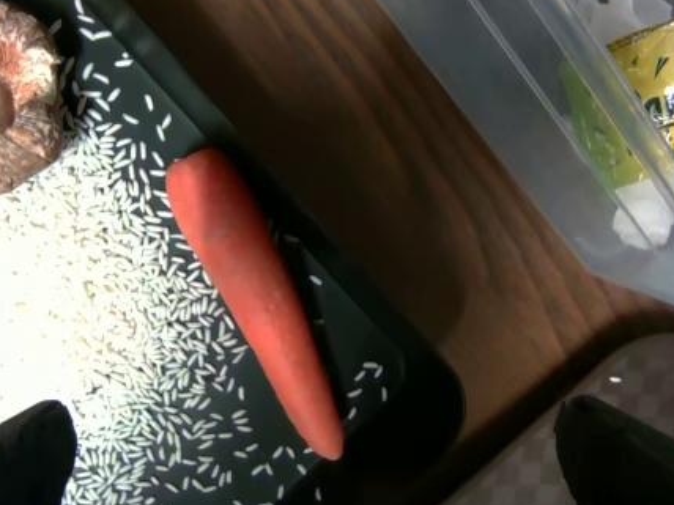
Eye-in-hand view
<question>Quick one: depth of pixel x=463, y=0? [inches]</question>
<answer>6.0</answer>
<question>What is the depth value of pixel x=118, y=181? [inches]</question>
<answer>7.6</answer>
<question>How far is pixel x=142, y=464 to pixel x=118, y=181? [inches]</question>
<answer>4.7</answer>
